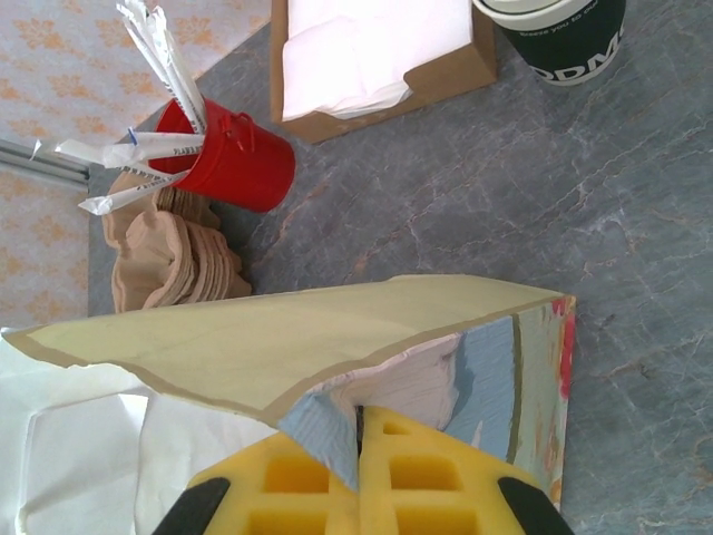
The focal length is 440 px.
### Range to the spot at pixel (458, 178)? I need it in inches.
About 14.5 in

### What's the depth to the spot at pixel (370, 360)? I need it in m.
About 0.090 m

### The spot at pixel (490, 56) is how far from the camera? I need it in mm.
About 349 mm

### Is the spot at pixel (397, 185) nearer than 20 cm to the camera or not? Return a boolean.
False

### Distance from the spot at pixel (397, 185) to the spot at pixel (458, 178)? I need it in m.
About 0.060 m

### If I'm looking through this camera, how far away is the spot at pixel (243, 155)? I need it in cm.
About 42.1 cm

